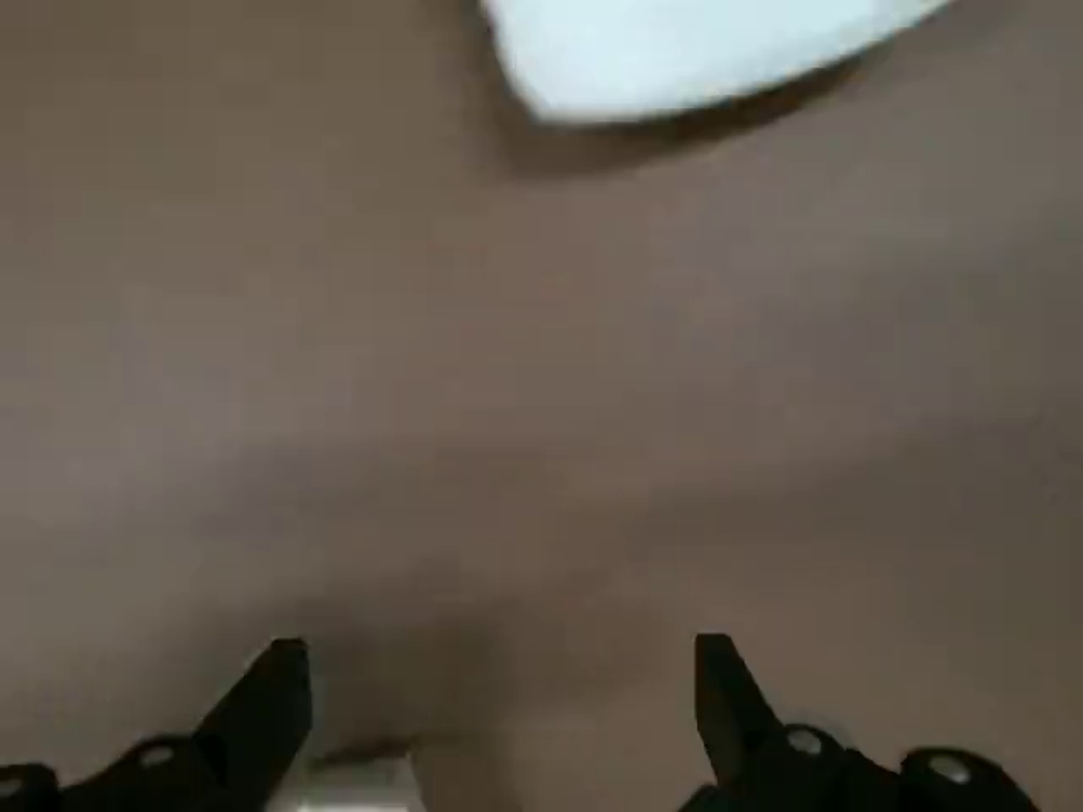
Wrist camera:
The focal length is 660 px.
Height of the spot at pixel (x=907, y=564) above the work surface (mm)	0
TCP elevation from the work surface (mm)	88
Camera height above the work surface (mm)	239
